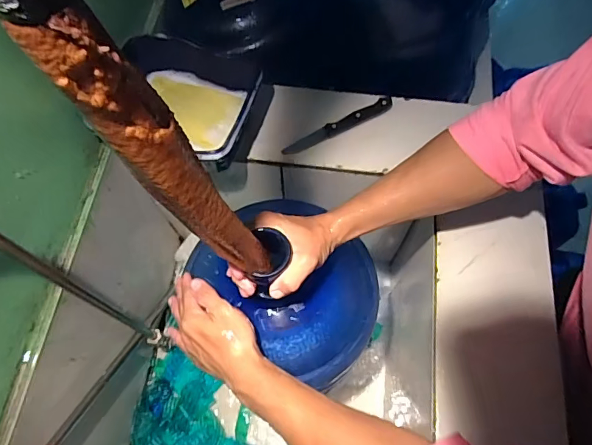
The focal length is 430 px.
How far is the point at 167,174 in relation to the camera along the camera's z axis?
23.3cm

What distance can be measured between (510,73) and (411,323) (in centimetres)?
87.2

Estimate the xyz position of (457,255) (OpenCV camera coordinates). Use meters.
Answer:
(0.210, 0.043, 0.550)

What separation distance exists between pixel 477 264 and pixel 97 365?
0.735 m

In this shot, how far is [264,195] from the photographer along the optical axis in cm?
74.0

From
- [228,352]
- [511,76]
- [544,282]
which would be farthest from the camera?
[511,76]

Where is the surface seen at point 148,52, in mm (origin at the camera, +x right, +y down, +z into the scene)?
(-212, -245, 627)

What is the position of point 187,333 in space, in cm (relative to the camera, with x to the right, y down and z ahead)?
(-11.6, 11.9, 45.5)

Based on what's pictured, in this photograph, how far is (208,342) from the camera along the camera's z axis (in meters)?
0.442

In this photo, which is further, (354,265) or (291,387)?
(354,265)

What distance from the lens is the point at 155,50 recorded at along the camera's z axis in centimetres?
62.5

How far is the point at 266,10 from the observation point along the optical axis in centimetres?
69.5

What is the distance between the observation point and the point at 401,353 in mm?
840

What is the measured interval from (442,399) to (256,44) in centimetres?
57.6

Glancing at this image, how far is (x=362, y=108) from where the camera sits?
0.640m

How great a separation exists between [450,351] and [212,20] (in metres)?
0.597

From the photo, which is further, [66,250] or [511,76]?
[511,76]

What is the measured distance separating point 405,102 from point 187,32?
1.161ft

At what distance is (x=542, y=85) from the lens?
0.369 metres

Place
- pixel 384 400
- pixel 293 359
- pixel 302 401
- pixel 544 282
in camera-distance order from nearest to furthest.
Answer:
pixel 302 401 → pixel 293 359 → pixel 544 282 → pixel 384 400

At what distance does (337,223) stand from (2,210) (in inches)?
18.52

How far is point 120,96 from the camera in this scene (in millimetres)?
183

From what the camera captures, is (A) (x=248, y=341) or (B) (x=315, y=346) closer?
(A) (x=248, y=341)
